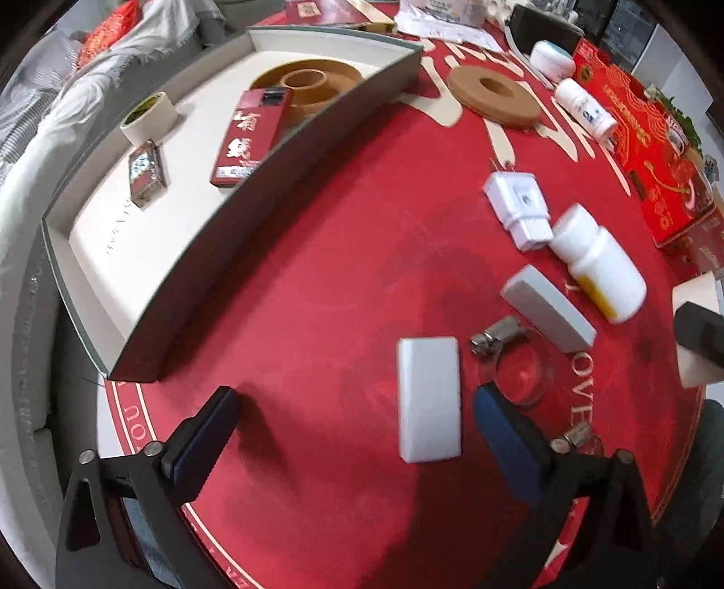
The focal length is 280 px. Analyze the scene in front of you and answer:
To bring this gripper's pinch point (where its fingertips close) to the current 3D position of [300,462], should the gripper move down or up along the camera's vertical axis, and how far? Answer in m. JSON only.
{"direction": "down", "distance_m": 0.030}

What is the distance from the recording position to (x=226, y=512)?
0.10 m

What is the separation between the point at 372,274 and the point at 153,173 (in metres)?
0.16

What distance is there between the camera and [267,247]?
12.9 centimetres

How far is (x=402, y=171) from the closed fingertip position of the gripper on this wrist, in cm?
11.5

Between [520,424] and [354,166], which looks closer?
[520,424]

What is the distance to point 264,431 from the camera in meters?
0.11

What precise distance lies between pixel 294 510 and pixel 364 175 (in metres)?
0.17

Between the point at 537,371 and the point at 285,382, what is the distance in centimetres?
11.9

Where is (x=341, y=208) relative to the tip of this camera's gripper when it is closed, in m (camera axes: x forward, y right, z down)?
(0.003, -0.007, -0.086)

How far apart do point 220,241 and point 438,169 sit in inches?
4.83

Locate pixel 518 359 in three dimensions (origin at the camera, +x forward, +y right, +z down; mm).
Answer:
(114, 77, 23)

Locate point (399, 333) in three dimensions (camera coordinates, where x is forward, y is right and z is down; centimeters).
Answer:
(11.8, 1.9, 1.0)

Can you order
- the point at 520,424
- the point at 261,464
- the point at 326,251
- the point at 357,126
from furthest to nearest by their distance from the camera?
the point at 357,126, the point at 326,251, the point at 261,464, the point at 520,424

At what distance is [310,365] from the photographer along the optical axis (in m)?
0.12

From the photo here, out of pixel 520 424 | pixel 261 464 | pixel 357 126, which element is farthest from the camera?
pixel 357 126

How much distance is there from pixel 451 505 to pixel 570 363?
0.09 meters

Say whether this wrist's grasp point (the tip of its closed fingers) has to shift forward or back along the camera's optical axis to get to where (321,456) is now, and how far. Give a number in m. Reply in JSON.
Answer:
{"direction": "back", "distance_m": 0.025}

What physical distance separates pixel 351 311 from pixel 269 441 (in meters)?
0.07

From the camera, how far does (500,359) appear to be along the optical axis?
0.11m

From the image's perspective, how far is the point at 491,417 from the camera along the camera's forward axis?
3.52 inches

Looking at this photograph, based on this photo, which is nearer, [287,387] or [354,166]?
[287,387]

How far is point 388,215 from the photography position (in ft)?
0.43

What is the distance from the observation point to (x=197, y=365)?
0.12 m

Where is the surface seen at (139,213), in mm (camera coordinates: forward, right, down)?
(135, -143, -64)

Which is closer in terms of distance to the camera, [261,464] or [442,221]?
[261,464]

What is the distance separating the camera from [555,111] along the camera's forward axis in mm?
171
